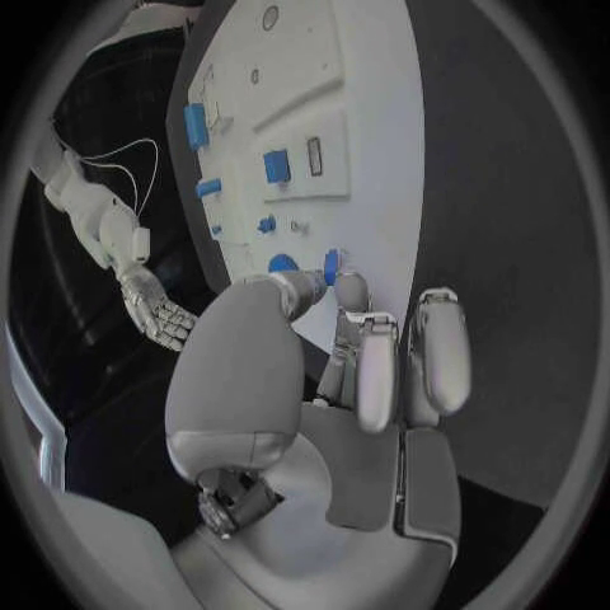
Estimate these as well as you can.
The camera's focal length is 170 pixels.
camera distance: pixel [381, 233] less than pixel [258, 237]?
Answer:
Yes.
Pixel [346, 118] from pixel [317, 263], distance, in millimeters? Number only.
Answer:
111
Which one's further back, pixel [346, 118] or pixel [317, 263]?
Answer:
pixel [317, 263]
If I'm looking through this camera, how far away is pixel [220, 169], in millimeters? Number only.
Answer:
217
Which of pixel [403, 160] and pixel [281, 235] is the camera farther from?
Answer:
pixel [281, 235]
